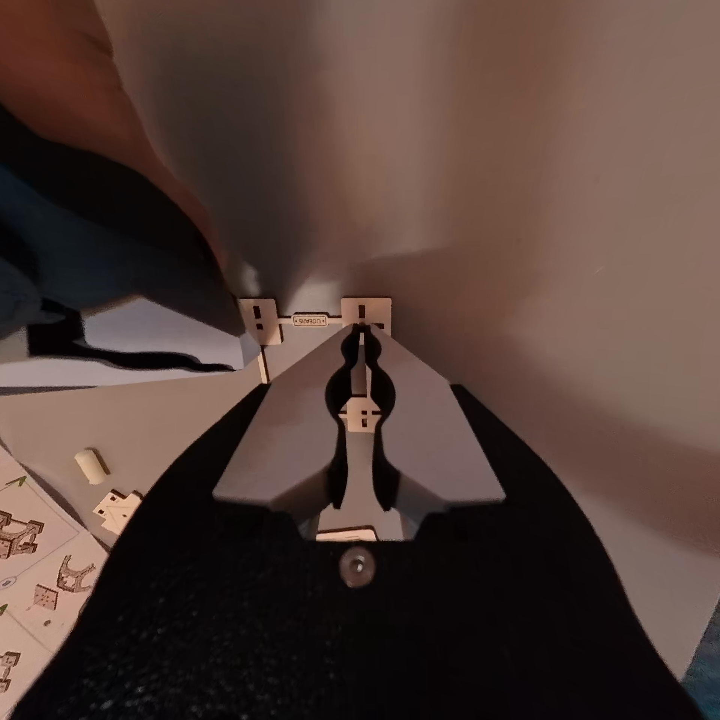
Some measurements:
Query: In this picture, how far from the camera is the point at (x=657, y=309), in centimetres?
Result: approximately 14.7cm
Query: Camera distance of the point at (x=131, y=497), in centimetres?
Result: approximately 22.8cm
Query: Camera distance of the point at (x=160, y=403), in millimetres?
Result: approximately 191mm
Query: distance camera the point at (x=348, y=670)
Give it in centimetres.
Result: approximately 4.0cm
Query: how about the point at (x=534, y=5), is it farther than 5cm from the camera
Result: yes
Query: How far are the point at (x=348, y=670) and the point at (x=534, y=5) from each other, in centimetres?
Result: approximately 18.6cm
